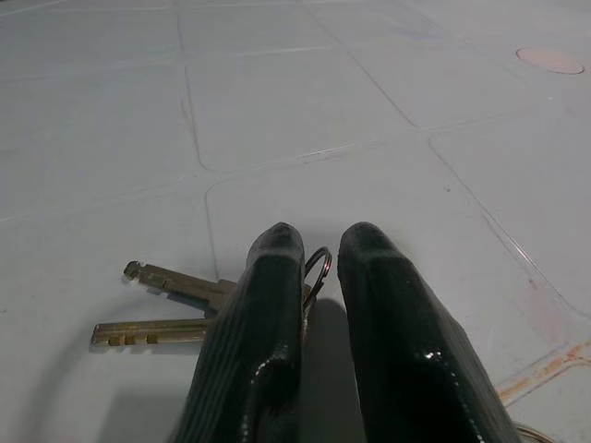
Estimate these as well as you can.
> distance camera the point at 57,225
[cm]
12 cm.
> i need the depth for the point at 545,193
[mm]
150 mm.
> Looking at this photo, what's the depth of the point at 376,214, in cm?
14 cm.
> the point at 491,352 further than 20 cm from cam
No.
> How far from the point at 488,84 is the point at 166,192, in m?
0.20 m.
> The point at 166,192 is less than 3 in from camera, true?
No.
